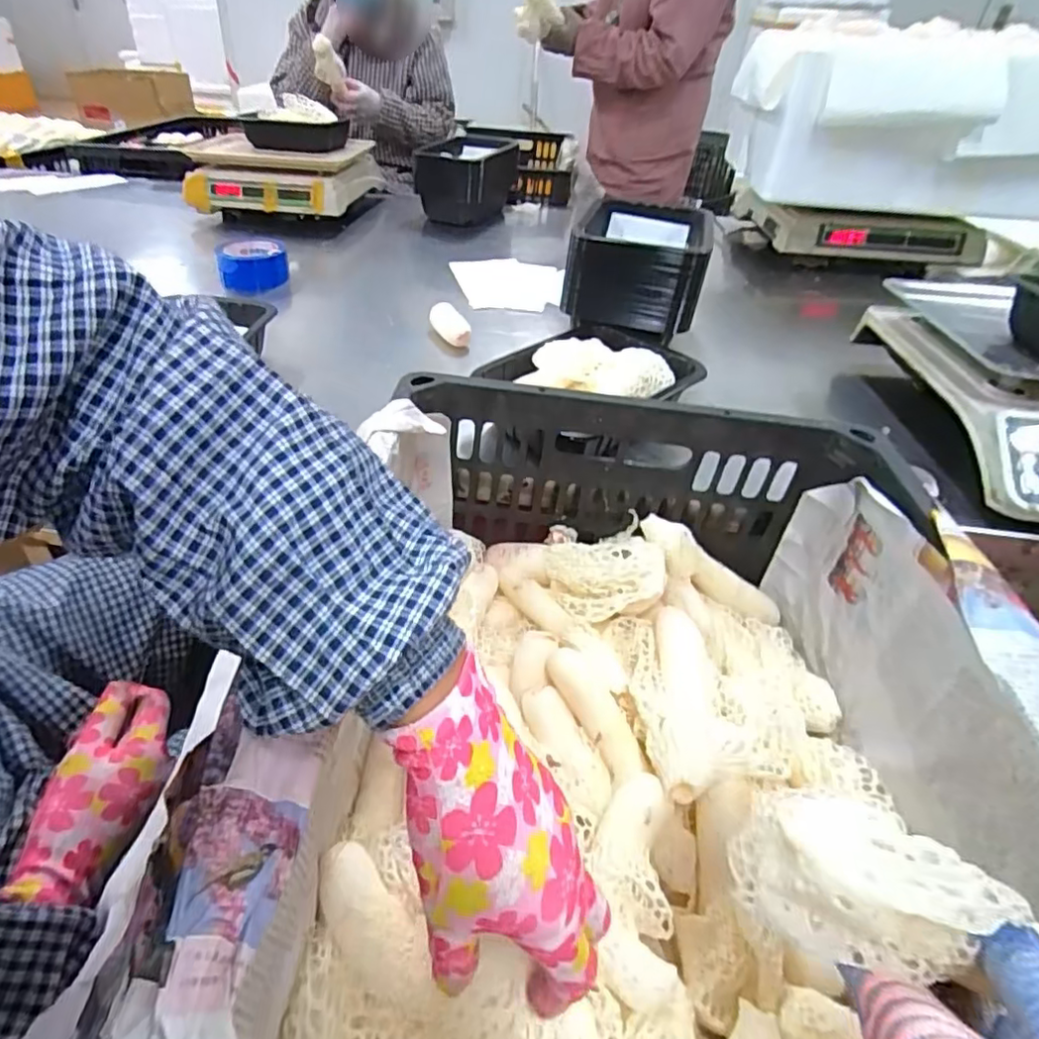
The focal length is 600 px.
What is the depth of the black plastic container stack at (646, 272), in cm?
76.9
